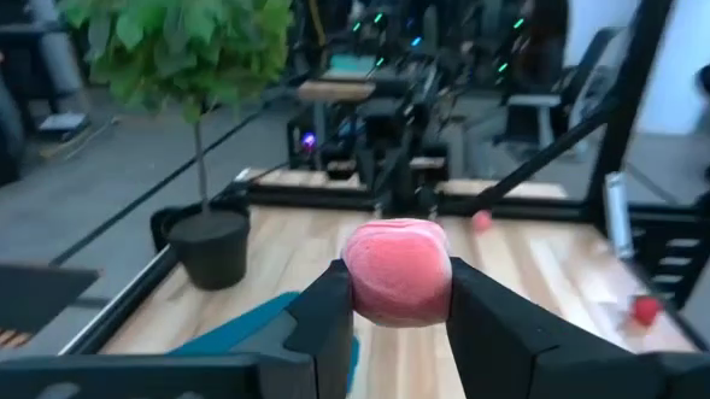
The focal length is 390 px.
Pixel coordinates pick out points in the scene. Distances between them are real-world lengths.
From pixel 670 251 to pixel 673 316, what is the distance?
302mm

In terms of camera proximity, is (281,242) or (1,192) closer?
(281,242)

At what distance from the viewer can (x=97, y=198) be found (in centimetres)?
270.0

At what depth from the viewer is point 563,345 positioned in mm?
59

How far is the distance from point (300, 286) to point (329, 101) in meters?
1.69

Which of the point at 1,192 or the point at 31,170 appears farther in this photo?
the point at 31,170

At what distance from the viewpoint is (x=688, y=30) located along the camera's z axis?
11.782ft

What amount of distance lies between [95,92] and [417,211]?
17.442 feet

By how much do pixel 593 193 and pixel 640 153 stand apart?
11.840 feet

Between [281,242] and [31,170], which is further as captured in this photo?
[31,170]

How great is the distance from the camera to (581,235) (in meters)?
0.73

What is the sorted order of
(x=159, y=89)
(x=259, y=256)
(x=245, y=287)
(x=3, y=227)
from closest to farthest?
(x=159, y=89) → (x=245, y=287) → (x=259, y=256) → (x=3, y=227)

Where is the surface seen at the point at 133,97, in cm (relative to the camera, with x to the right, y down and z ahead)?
(-24.4, -11.3, 43.3)

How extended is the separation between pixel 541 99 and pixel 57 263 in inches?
108.49

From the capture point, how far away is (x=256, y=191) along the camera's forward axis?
2.813ft

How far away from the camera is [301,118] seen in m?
3.04

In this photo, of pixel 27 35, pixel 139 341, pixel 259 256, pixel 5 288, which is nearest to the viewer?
pixel 139 341

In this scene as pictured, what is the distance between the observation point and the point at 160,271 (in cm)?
60.2

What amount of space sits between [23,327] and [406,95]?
1919mm

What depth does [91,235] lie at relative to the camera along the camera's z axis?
227.5 centimetres

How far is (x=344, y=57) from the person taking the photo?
271.9 centimetres

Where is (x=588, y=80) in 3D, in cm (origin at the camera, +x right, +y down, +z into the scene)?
(135.1, -68.9, 223.3)

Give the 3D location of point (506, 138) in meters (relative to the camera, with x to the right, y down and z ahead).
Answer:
(0.950, -0.384, 2.433)
